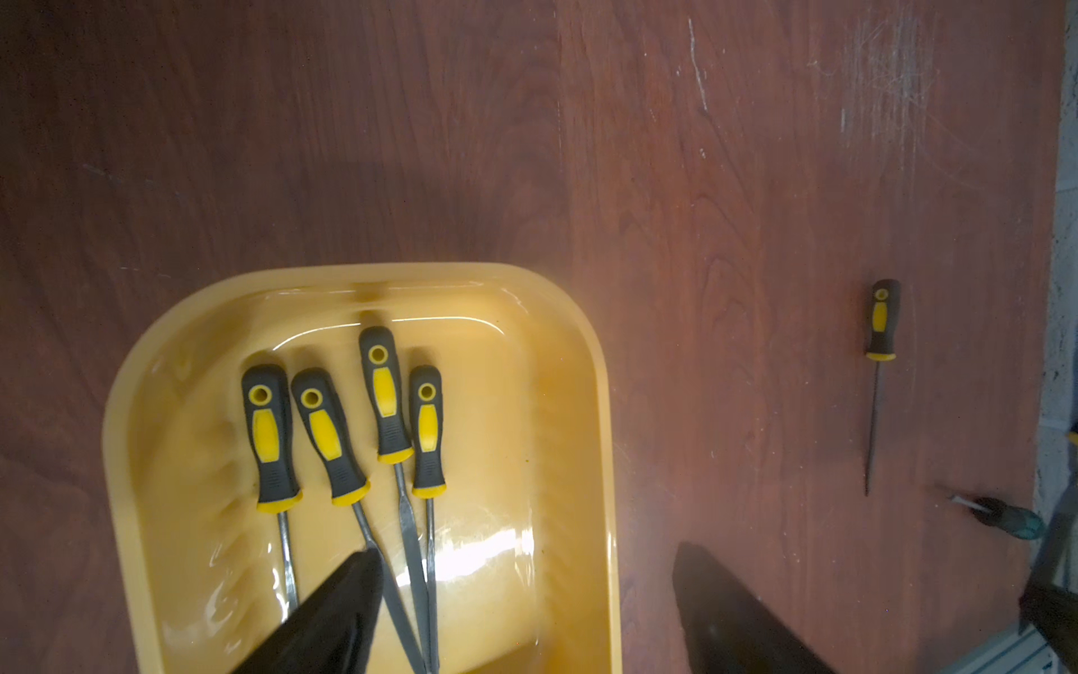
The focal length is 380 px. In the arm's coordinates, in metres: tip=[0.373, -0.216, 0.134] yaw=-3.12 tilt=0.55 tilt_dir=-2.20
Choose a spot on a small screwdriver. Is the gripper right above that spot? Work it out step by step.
Small screwdriver: at (889, 288)
Spot straight below the gripper: (455, 436)
Offset right in the image ≈ 0.346 m
Offset up in the image ≈ 0.085 m
Image right, in the arm's axes = (cos(yaw), sin(yaw)) = (cos(-3.12), sin(-3.12)) = (-1.000, -0.022)
Image up, in the arm's axes = (-sin(yaw), cos(yaw)) = (0.022, -1.000)
Move = offset right · image right + offset up · image up = 0.346 · (-1.000, -0.022) + 0.085 · (0.022, -1.000) = (-0.344, -0.093) m
New position = tip + move = (0.373, -0.216) + (-0.344, -0.093) = (0.029, -0.309) m
Length of the move = √((-0.344)² + (-0.093)²) = 0.356 m
Lined up (within 0.02 m)? 0.356 ≥ 0.02, so no
